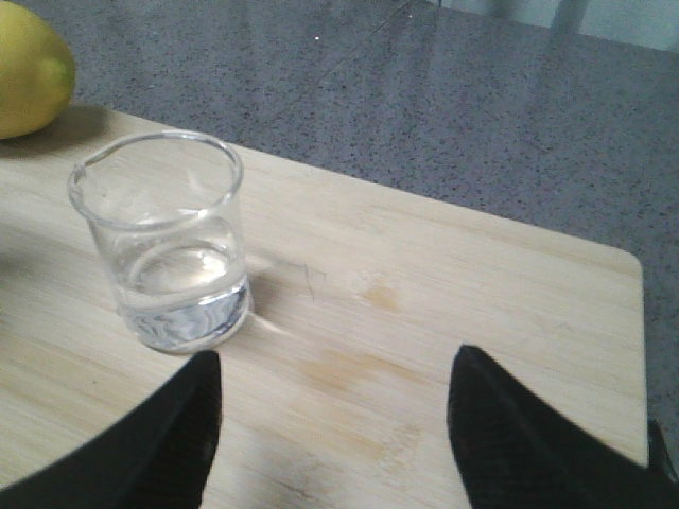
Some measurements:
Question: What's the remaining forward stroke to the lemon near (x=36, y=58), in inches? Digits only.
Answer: 6.1

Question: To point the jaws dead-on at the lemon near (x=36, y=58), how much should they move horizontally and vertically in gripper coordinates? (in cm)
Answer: 13.8 to the left, then 6.6 up

